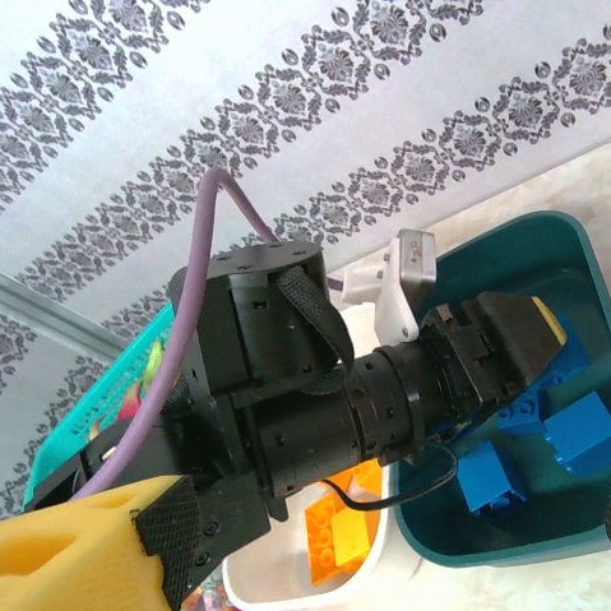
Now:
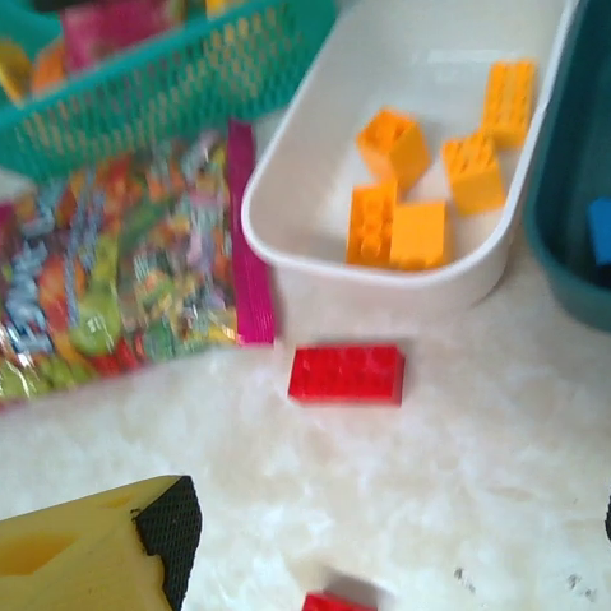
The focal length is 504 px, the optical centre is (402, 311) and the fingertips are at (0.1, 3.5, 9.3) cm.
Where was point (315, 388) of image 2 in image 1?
out of view
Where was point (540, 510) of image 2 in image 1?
out of view
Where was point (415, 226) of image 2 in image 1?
[348, 530]
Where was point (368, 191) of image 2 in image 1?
[317, 505]
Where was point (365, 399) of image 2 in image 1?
out of view
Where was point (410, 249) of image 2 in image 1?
[348, 553]
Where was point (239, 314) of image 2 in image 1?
out of view
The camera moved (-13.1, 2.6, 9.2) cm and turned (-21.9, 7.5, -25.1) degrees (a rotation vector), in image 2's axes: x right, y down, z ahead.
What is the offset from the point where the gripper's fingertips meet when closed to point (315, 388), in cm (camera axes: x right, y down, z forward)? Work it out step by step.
Match in image 1: out of view, so can't triangulate
Depth by eye ≈ 28.6 cm
Right of the camera = (x - centre x) * depth / focal length = (315 - 402) * 28.6 / 504 = -4.9 cm
Down from the camera = (y - centre y) * depth / focal length = (388 - 311) * 28.6 / 504 = 4.4 cm
From the fingertips = (right, down, depth) - fingertips = (-4.9, 4.4, 28.6) - (0.1, 3.5, 9.3) = (-5.0, 0.9, 19.3) cm
Would closing now pinch that exact spot? no
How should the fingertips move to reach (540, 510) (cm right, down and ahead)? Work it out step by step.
Match in image 1: out of view, so can't triangulate
Depth by eye ≈ 24.5 cm
Right of the camera ≈ 6.8 cm
Down from the camera ≈ 9.8 cm
From the fingertips = (right, down, depth) - fingertips = (6.8, 9.8, 24.5) - (0.1, 3.5, 9.3) = (6.7, 6.3, 15.2) cm
Would closing now pinch that exact spot? no
